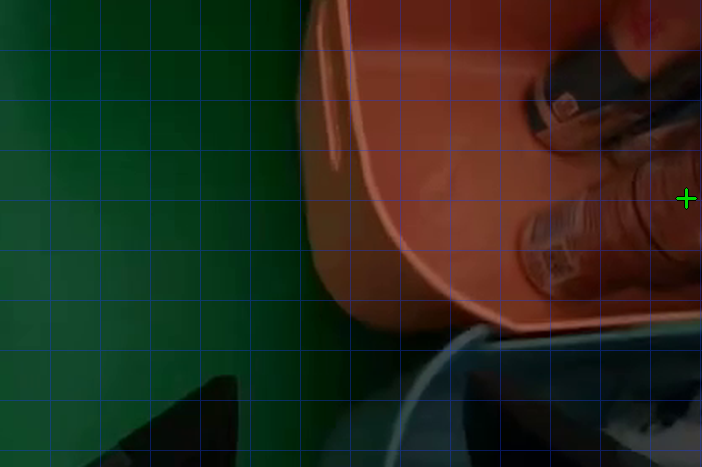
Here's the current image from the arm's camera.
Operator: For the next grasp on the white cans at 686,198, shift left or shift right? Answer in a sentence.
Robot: For alignment with the white cans at 686,198, the direction of travel is right.
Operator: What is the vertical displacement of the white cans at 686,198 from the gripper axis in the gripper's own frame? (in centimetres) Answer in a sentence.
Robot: Seen from the wrist camera, the white cans at 686,198 sit off the gripper axis vertically, at 2.2cm up.
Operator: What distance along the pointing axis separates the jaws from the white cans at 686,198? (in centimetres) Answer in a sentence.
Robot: In the pointing direction, the distance still to close between the jaws and the white cans at 686,198 is 10.3cm.
